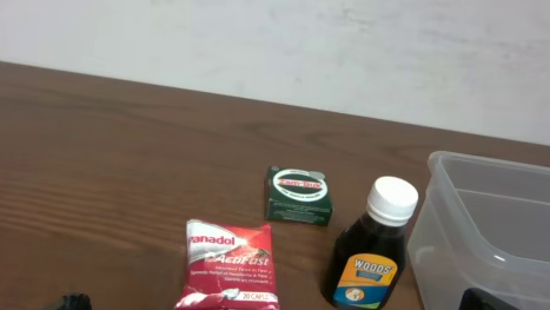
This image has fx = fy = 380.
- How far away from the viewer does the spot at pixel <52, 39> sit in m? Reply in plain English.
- Roughly 0.584 m from the viewpoint.
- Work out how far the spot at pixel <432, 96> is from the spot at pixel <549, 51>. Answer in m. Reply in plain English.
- They're about 0.164 m apart.
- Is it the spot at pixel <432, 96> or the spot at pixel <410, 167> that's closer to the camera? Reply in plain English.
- The closer one is the spot at pixel <410, 167>.
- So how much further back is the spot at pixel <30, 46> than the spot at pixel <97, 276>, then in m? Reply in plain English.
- Around 0.307 m, I think.
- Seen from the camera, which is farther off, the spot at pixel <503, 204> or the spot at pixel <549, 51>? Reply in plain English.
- That would be the spot at pixel <549, 51>.
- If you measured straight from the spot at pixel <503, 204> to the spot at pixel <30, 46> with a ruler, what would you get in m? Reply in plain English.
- Approximately 0.673 m.
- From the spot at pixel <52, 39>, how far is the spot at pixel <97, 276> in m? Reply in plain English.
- Estimated: 0.450 m.
